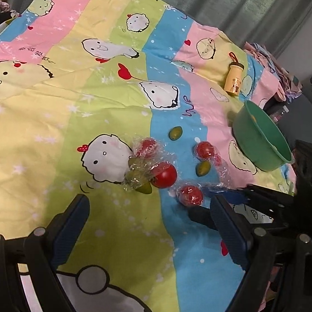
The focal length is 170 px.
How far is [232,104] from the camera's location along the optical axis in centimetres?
54.9

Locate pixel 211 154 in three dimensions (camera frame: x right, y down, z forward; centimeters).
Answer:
(9.0, -0.3, 27.0)

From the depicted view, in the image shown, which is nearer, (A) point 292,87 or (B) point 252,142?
(B) point 252,142

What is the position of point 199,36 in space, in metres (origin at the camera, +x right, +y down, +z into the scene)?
(0.167, -0.451, 0.528)

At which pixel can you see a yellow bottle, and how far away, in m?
(234, 77), 0.596 m

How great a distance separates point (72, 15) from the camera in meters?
0.353

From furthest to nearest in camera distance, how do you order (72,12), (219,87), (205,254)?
(219,87)
(72,12)
(205,254)

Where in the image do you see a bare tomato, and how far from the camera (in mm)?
(164,176), 198 mm

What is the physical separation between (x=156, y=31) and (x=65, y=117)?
1.595ft

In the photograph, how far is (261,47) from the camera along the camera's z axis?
705 mm

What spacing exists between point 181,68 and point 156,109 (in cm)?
32.6

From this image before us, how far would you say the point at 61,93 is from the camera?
20.6 centimetres

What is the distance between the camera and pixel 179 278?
142mm

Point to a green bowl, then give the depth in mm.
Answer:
(261, 138), 323 mm

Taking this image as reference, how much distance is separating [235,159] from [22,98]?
1.253 feet

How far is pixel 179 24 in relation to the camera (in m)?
0.492

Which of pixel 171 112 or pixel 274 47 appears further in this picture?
pixel 274 47

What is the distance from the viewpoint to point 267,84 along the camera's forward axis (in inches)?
27.60

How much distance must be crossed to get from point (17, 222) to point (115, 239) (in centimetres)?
9.2

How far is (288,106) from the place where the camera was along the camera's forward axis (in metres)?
0.741
